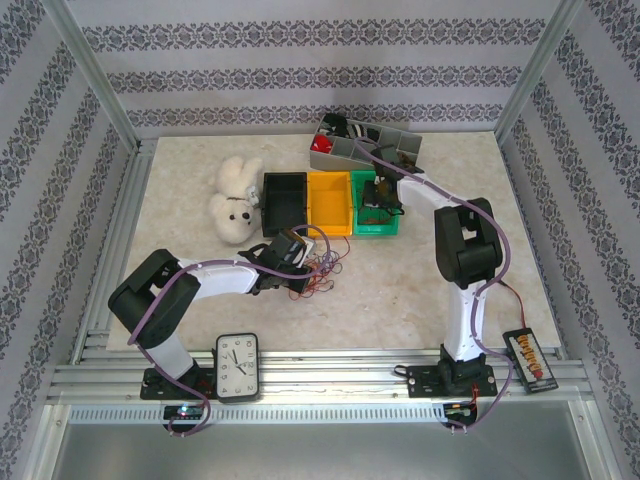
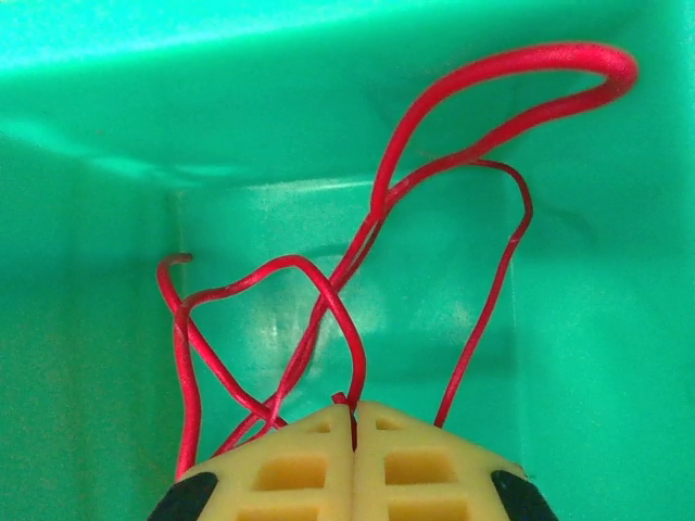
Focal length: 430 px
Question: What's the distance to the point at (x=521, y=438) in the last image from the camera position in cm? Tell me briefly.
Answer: Depth: 11.9 cm.

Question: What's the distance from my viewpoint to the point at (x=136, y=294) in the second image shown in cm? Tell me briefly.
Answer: 11.0 cm from the camera.

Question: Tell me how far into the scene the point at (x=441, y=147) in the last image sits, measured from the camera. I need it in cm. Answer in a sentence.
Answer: That's 10.3 cm.

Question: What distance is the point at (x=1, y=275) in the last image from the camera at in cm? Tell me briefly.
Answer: Roughly 7.4 cm.

